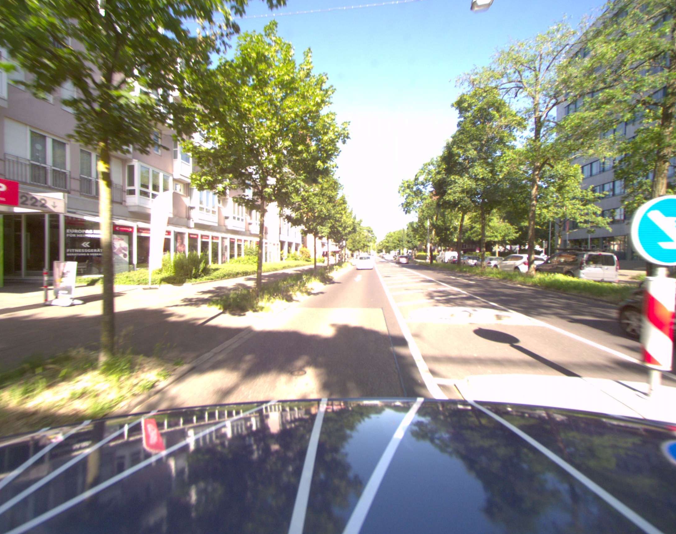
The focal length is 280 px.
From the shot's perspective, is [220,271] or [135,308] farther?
[220,271]

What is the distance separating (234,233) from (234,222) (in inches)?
68.3

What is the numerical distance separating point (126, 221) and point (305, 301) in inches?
463

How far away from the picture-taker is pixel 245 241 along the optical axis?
25555 millimetres

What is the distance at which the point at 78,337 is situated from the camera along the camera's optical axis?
499cm

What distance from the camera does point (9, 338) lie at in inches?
189

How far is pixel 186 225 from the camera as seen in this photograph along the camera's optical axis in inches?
776

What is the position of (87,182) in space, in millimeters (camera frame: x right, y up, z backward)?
(-2898, 960, -3023)

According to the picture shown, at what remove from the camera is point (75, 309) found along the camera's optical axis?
6928 mm

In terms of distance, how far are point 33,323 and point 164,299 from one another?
3331 mm

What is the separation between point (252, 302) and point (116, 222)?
35.1 feet

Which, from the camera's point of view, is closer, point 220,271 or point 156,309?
point 156,309

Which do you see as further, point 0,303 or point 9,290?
point 9,290

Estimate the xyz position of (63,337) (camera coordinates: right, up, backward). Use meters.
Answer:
(-5.09, -1.29, -4.94)

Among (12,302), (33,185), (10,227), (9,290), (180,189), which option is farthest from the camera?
(180,189)

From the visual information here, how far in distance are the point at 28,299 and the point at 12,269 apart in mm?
7375

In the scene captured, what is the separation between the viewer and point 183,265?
11930 mm

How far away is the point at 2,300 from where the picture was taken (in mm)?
7958

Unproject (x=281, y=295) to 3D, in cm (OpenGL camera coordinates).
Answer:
(-204, -94, -940)

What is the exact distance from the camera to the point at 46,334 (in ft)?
16.6

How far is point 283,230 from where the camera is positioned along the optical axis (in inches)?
1500

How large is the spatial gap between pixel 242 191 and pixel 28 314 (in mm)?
6143

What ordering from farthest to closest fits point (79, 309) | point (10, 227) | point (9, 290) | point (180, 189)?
point (180, 189) > point (10, 227) > point (9, 290) > point (79, 309)
